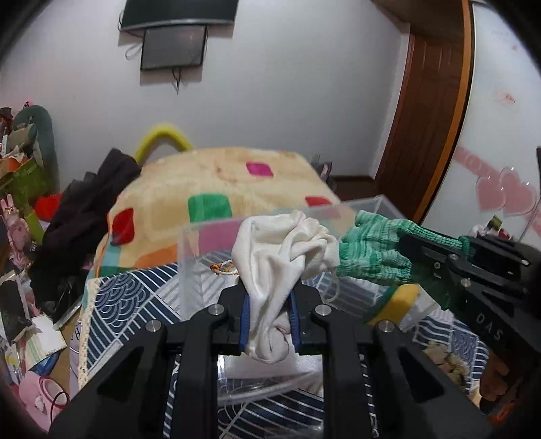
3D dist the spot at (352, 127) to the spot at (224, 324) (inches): 81.2
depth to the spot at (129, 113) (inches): 39.2
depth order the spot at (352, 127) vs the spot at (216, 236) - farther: spot at (352, 127)
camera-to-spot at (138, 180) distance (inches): 21.6
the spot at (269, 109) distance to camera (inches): 54.4
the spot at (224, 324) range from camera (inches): 2.9
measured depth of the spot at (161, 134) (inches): 46.4
